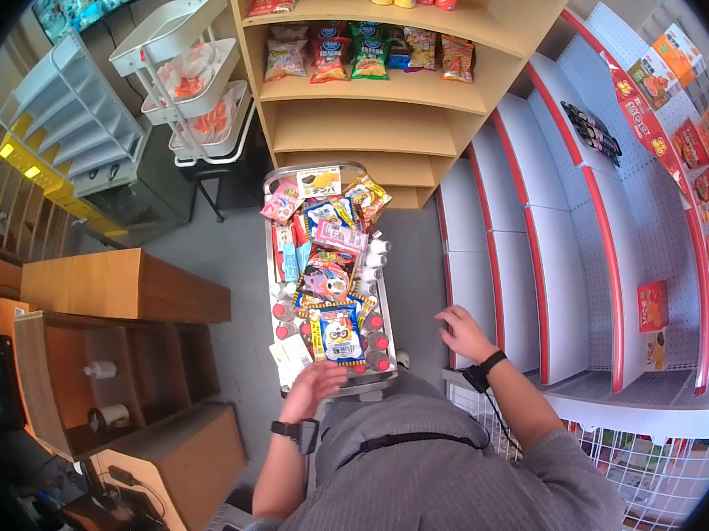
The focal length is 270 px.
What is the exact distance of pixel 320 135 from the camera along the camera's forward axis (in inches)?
44.98

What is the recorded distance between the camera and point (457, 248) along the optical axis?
1429 millimetres

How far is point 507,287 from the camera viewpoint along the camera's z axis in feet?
3.49

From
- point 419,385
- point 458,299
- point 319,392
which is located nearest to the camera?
point 319,392

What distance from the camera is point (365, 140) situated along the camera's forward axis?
3.930ft

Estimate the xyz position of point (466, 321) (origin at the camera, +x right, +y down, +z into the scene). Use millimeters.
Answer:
(259, 129, 584)

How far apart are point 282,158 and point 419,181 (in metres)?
0.76

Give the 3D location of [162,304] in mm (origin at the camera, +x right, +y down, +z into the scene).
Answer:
(-725, 152, 838)

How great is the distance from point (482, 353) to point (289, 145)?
1.07m

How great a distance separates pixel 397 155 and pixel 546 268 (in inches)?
35.57

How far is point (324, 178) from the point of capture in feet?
2.87

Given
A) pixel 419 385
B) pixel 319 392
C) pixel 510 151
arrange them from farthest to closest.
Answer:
pixel 510 151
pixel 419 385
pixel 319 392

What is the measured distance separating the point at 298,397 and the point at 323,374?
89 millimetres

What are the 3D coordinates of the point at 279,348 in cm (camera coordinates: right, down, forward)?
(-19.4, 21.7, 66.9)

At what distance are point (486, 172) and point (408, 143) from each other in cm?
43.0

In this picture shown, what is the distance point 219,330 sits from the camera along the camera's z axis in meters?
1.46

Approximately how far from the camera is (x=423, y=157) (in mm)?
1389

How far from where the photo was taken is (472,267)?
1.29 metres

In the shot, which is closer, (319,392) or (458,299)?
(319,392)

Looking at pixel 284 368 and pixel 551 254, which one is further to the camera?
pixel 551 254

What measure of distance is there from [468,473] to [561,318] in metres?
0.82

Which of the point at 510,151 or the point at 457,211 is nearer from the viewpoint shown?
the point at 510,151

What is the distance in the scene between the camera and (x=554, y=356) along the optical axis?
74.8 cm
